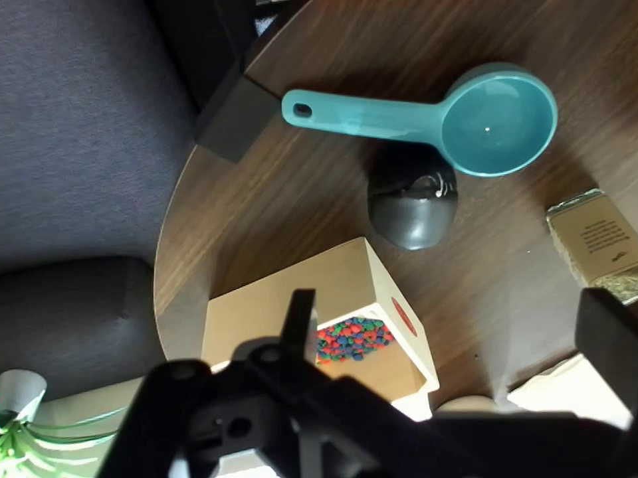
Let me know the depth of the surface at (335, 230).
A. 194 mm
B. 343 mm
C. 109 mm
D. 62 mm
B
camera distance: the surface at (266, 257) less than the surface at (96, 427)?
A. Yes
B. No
A
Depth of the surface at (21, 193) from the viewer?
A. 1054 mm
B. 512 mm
A
